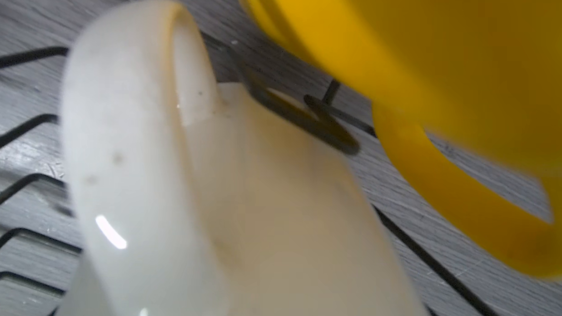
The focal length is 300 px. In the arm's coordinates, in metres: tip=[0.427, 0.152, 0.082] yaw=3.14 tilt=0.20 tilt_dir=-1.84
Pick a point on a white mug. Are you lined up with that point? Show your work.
White mug: at (315, 307)
Spot straight below the gripper: (229, 186)
Error right in the image: about 0.009 m
Error up in the image: about 0.037 m, ignoring height (the point only appears below the landing spot because of the viewpoint)
Image right, in the arm's axes = (cos(yaw), sin(yaw)) = (cos(3.14), sin(3.14)) = (-1.000, 0.002)
Image up, in the arm's axes = (-sin(yaw), cos(yaw)) = (-0.002, -1.000)
Move = error right * image right + error up * image up = 0.009 * (-1.000, 0.002) + 0.037 * (-0.002, -1.000) = (-0.009, -0.037) m
Target = tip + move = (0.427, 0.152) + (-0.009, -0.037) = (0.418, 0.115) m
Length of the move = sqrt((-0.009)^2 + (-0.037)^2) = 0.038 m
Lined up (within 0.02 m)? 0.038 >= 0.02, so no
